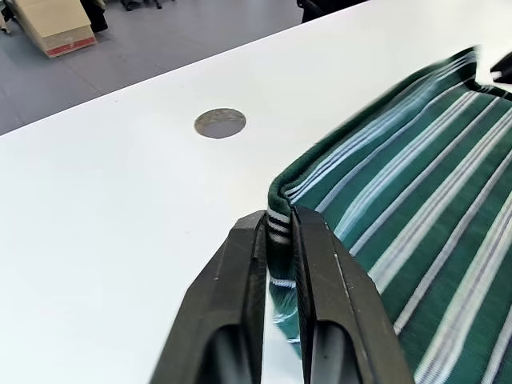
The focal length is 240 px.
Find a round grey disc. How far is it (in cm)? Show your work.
Location: (221, 122)
Edges: (194, 123), (246, 123)
Size in the image = 246 - 194 = 52 px
True size ≈ 6.2 cm
Distance from the camera = focal length × true size / size in the image = 240 × 6.2 / 52 = 28.6 cm
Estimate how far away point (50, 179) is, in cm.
24.2
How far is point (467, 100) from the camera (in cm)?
24.0
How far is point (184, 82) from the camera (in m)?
0.348
